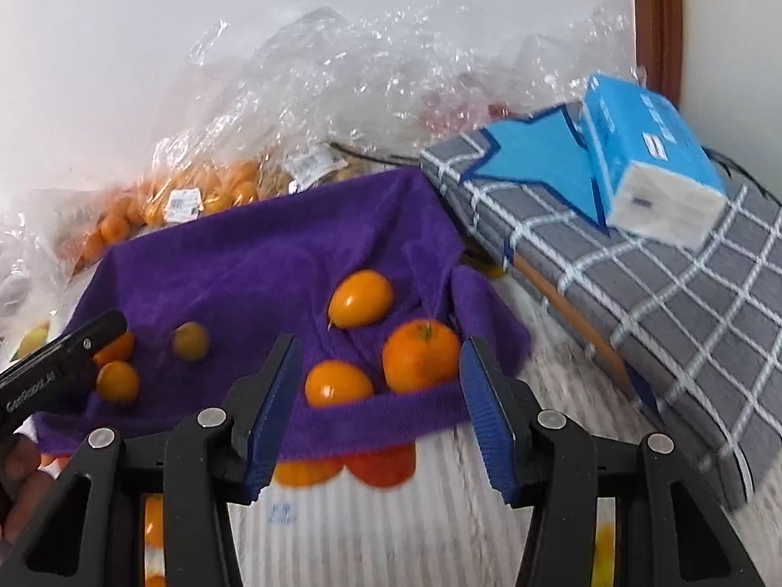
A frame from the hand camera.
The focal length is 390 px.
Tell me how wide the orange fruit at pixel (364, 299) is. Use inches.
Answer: 1.6 inches.
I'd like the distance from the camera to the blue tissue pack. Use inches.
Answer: 7.6 inches.
